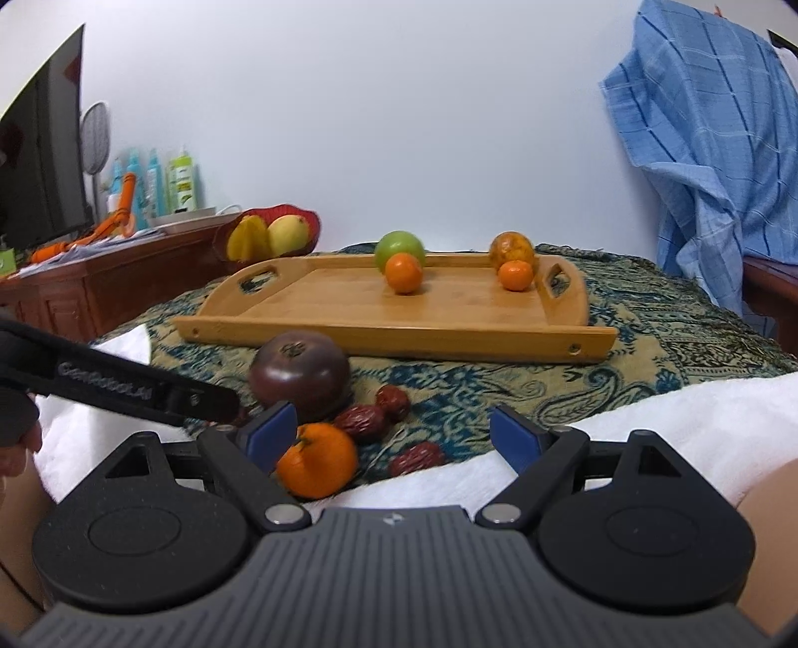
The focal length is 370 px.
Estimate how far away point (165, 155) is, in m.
0.747
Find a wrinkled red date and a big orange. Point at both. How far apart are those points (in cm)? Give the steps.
Wrinkled red date: pixel (425, 455), depth ~ 17.3 cm
Big orange: pixel (403, 268), depth ~ 37.4 cm
Gap in the image plane ~ 11.8 cm
Depth gap = 37.4 - 17.3 = 20.1 cm
Straight-line distance = sqrt(gap in the image plane**2 + depth gap**2) = sqrt(11.8**2 + 20.1**2) = 23.3 cm
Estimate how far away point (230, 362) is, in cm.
28.5
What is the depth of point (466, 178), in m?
0.775
